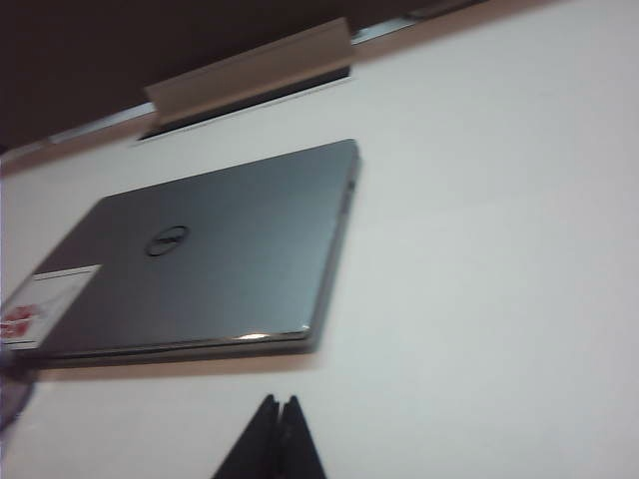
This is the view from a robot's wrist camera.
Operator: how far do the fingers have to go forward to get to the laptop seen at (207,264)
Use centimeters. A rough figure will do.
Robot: It's 22 cm.
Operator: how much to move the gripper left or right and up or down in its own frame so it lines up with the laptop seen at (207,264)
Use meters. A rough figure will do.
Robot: The alignment correction needed for the laptop seen at (207,264) in the gripper frame is 0.09 m left and 0.12 m down.
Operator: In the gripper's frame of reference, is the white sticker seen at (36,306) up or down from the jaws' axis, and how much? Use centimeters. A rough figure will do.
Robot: The TCP, moving up or down in the end effector's frame to center on the white sticker seen at (36,306), needs to go 17 cm down.
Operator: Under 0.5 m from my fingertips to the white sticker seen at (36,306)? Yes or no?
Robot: yes
